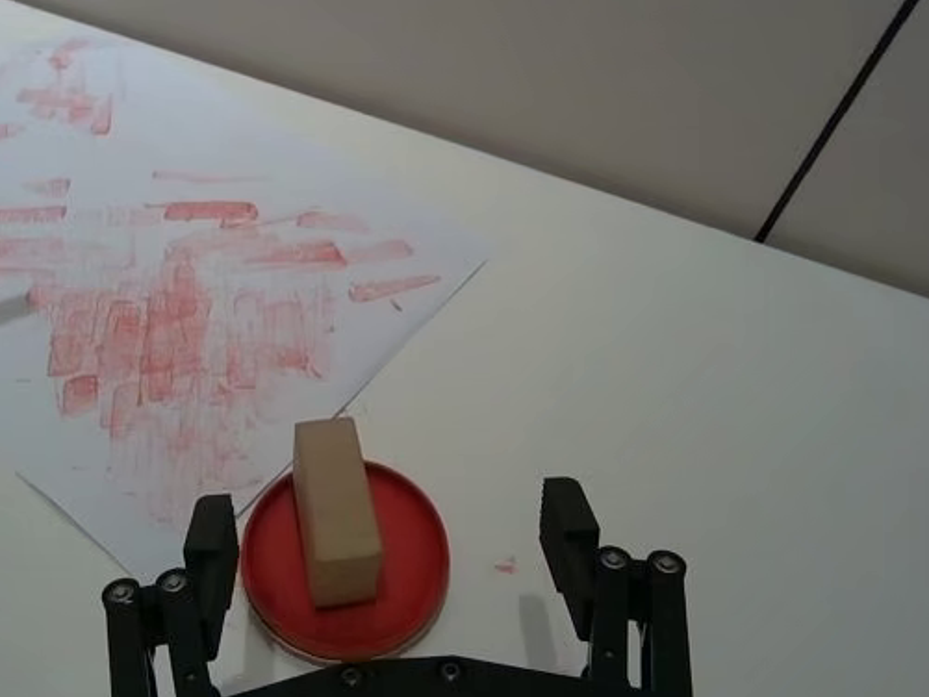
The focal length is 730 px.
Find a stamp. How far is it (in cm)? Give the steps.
Location: (336, 508)
Opposite edges: (321, 419), (351, 603)
Span in pixels = √((351 - 321)² + (603 - 419)²) = 186 px
True span ≈ 5.4 cm
Depth = focal length × true span / span in pixels = 730 × 5.4 / 186 = 21.2 cm
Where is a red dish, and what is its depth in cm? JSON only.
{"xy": [412, 549], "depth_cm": 23.2}
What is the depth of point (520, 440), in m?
0.27
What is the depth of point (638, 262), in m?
0.35
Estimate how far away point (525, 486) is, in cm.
26.0
